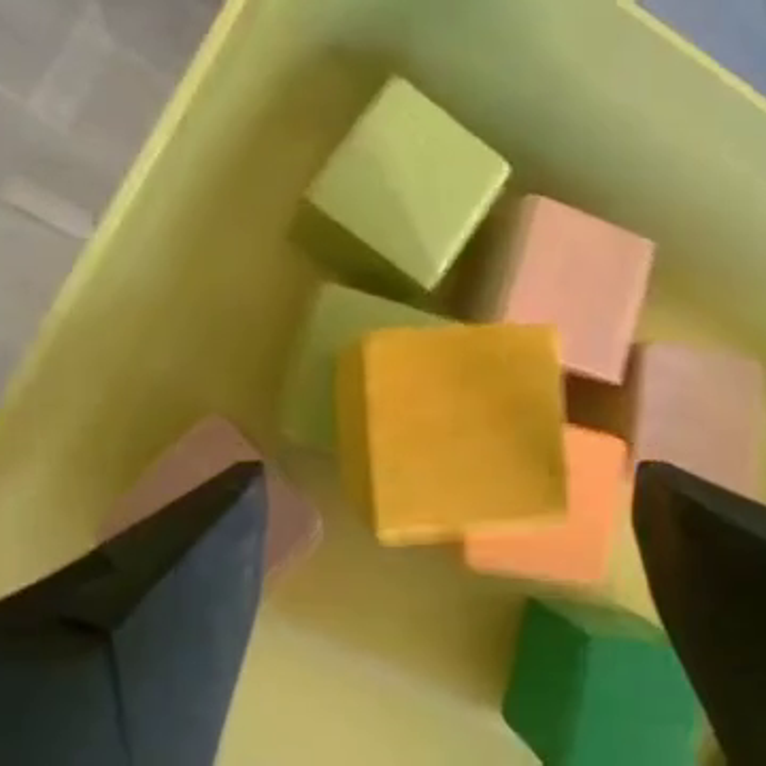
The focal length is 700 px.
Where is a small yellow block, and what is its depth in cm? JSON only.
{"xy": [447, 390], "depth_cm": 10.2}
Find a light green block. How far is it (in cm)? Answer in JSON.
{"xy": [405, 190], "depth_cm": 12.6}
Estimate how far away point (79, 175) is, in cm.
15.0
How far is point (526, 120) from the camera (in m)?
0.131
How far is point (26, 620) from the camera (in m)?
0.061
